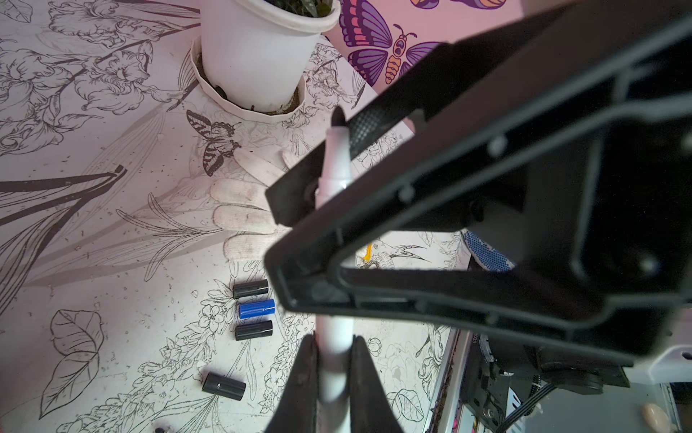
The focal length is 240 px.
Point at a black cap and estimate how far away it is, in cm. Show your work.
Pixel: (220, 385)
Endpoints: (204, 381), (244, 392)
Size in pixels = sqrt((244 - 204)^2 + (392 - 381)^2) = 41 px
True size ≈ 3.4 cm
Depth = focal length * true size / size in pixels = 240 * 3.4 / 41 = 19.9 cm
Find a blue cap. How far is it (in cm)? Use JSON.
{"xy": [256, 309], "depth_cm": 24.2}
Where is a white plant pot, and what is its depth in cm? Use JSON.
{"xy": [258, 41], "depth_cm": 25.9}
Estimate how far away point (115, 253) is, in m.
0.218
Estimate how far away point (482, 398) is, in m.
0.326
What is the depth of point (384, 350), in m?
0.300
